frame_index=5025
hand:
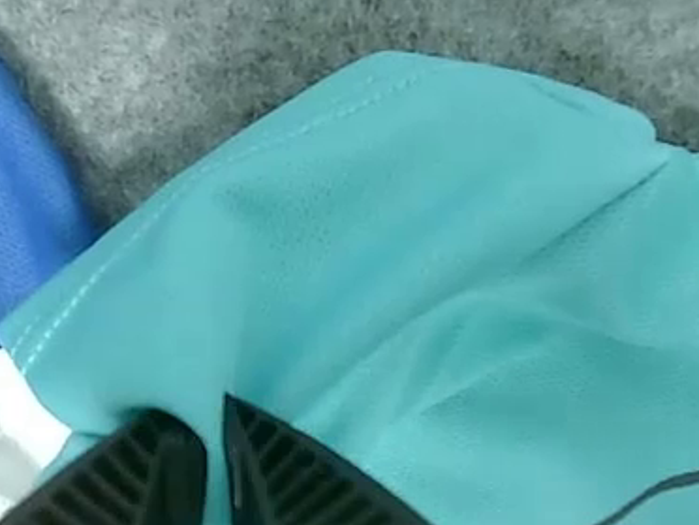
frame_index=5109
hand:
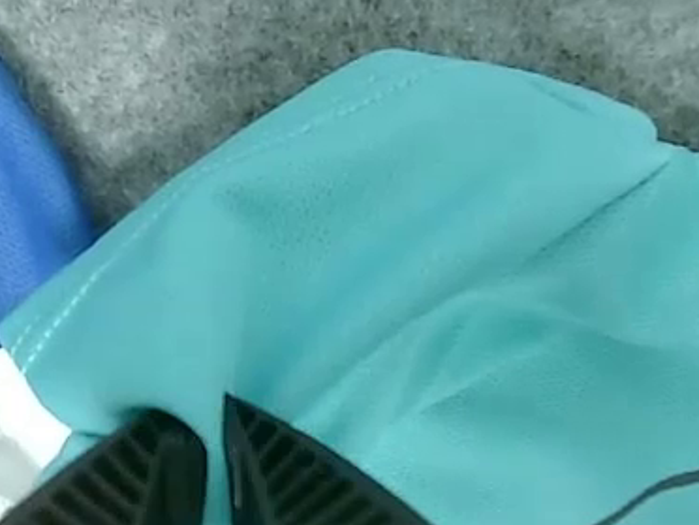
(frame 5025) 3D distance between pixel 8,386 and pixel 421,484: 8.5cm.
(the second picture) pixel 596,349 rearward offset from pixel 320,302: 2.3cm.
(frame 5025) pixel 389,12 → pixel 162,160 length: 5.7cm.
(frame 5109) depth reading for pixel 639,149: 16.5cm.
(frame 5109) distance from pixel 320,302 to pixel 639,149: 6.7cm.
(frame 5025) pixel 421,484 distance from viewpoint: 16.4cm.
